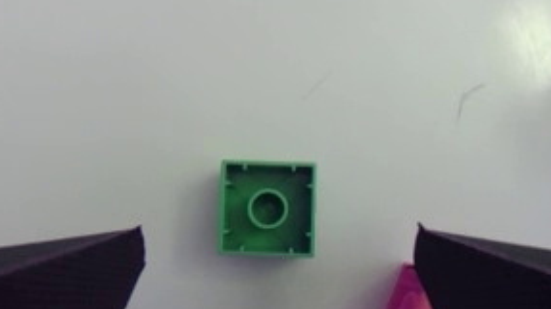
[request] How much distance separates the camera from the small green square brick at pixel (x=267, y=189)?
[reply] 14.2 cm.
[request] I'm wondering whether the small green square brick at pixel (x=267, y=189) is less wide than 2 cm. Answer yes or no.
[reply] No.
